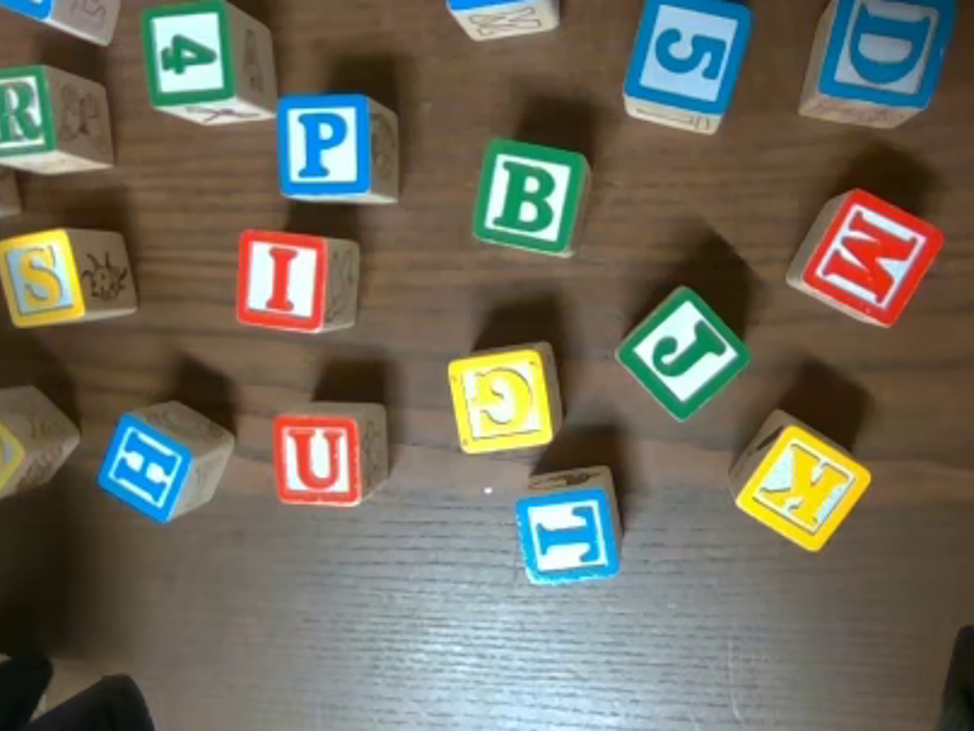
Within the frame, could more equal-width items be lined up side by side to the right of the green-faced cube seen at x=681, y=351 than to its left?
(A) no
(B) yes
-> A
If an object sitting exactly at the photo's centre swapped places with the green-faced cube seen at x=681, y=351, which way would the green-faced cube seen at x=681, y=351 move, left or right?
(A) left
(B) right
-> A
